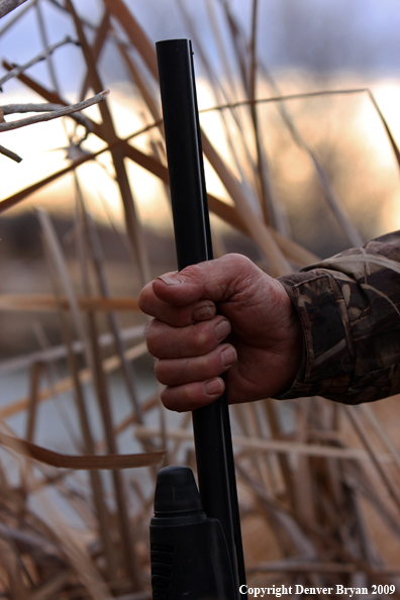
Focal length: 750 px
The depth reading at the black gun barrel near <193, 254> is 53 cm.
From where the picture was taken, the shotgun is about 51 cm away.
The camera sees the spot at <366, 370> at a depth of 70 cm.
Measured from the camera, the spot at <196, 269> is 54 cm away.
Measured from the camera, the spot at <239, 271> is 61 cm away.
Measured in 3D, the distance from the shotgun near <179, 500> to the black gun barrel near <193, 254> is 17 cm.
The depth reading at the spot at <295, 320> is 70 cm.
